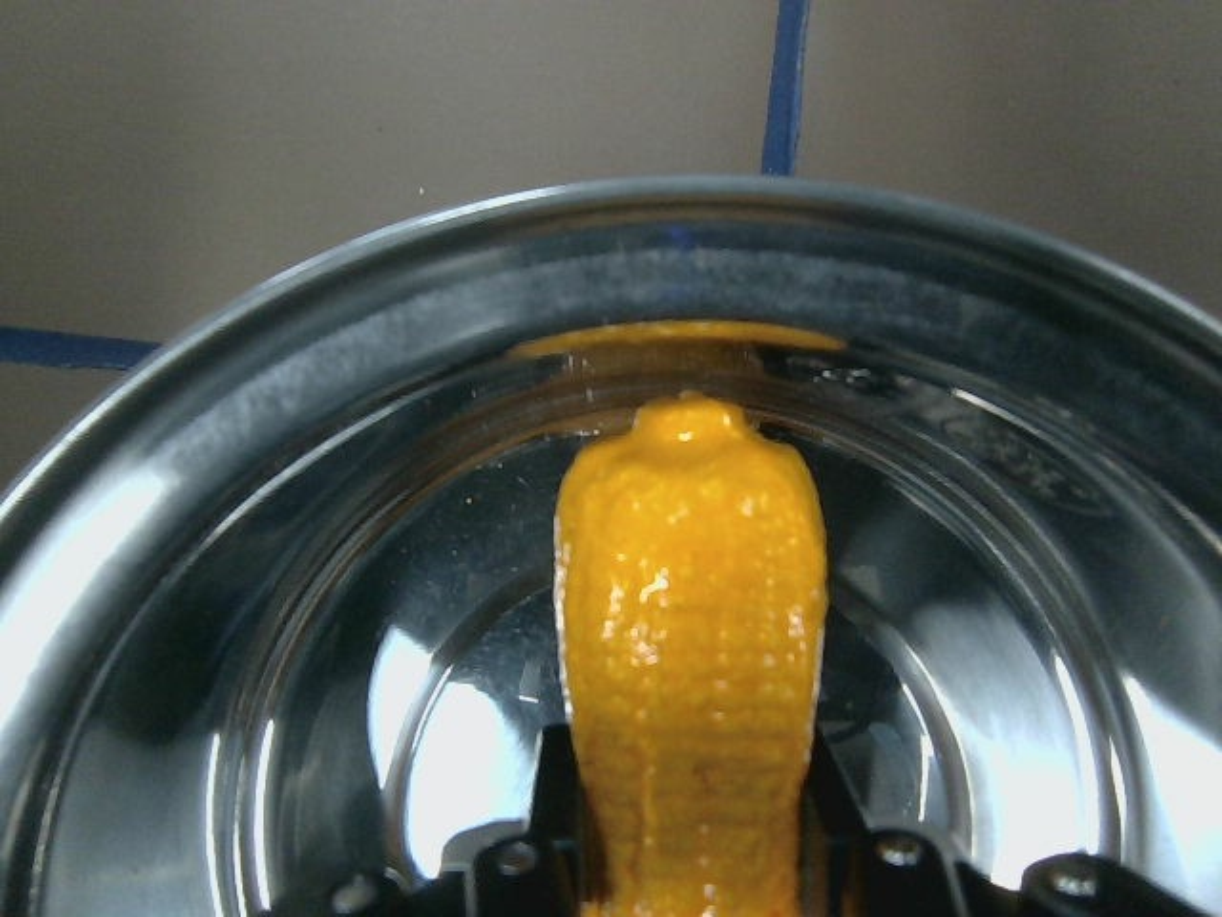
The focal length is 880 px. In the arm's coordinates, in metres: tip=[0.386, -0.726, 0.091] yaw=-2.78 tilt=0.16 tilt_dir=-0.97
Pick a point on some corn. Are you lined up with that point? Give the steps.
Corn: at (692, 652)
Where the gripper would land: (682, 784)
Error right in the image ≈ 0.001 m
Error up in the image ≈ 0.028 m
Image right, in the arm's axes = (cos(yaw), sin(yaw)) = (cos(-2.78), sin(-2.78)) = (-0.935, -0.354)
Image up, in the arm's axes = (-sin(yaw), cos(yaw)) = (0.354, -0.935)
Move = error right × image right + error up × image up = 0.001 × (-0.935, -0.354) + 0.028 × (0.354, -0.935) = (0.009, -0.027) m
Target = tip + move = (0.386, -0.726) + (0.009, -0.027) = (0.395, -0.753) m
Length of the move = √(0.009² + (-0.027)²) = 0.028 m
Lined up (within 0.02 m)? 0.028 ≥ 0.02, so no
